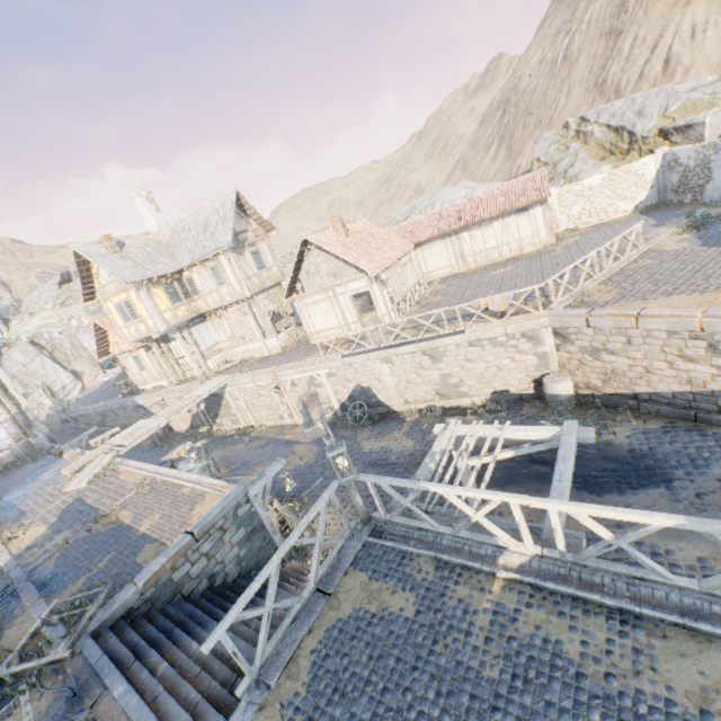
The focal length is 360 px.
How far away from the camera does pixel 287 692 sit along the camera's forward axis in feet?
15.8

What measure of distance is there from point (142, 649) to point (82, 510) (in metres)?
7.80

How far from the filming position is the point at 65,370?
51.2 m

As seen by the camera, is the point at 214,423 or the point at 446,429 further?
the point at 214,423

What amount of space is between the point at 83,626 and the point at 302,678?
17.1ft

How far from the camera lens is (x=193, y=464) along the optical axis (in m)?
16.7

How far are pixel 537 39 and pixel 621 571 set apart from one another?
9750 centimetres

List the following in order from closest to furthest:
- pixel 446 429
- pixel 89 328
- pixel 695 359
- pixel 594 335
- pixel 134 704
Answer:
pixel 134 704 → pixel 446 429 → pixel 695 359 → pixel 594 335 → pixel 89 328

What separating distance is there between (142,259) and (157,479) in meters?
15.2

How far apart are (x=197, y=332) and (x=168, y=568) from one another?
18528 mm

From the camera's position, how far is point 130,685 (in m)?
5.71

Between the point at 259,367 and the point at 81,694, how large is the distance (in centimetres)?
1661

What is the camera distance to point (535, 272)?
1898 cm

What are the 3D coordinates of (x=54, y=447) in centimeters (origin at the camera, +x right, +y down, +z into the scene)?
(-1782, 509, 2100)

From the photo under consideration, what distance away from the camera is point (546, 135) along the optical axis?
103ft

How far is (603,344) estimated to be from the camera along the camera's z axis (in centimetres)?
1189

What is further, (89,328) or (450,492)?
(89,328)

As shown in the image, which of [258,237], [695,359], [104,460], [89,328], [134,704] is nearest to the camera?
[134,704]

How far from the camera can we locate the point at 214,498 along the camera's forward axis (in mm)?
10023

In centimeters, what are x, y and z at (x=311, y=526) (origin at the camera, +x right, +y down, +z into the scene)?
(-169, 573, 1244)

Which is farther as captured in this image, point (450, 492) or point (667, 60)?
point (667, 60)

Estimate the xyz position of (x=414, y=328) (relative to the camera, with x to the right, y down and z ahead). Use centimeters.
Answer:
(262, -157, 1767)

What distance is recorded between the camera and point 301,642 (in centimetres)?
537
